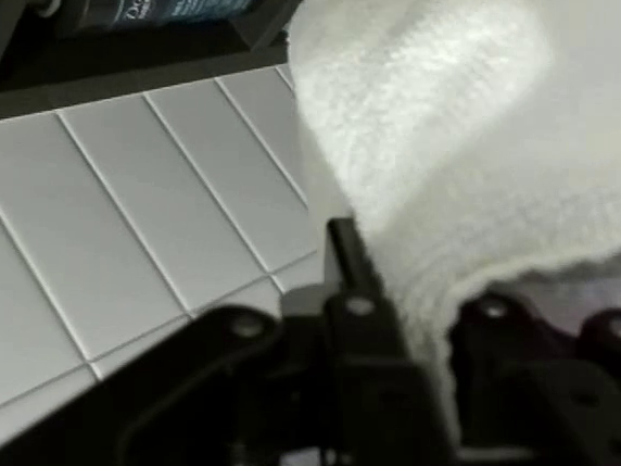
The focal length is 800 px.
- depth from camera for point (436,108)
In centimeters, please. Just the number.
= 15.3
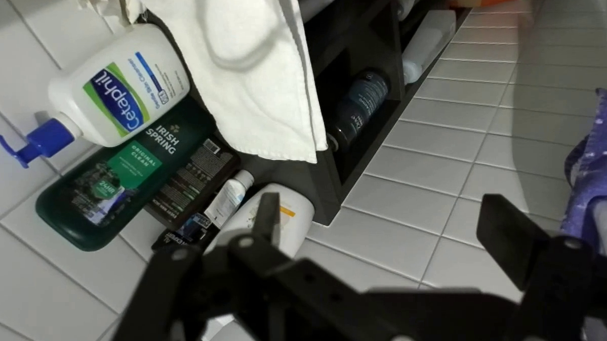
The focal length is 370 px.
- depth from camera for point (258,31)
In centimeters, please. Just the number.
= 34.9
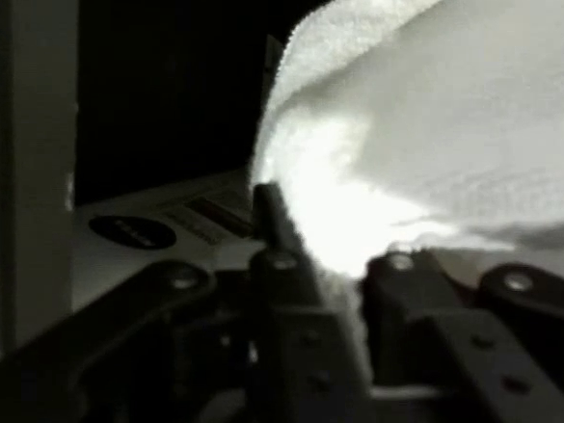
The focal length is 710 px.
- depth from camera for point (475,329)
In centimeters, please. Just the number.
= 10.7
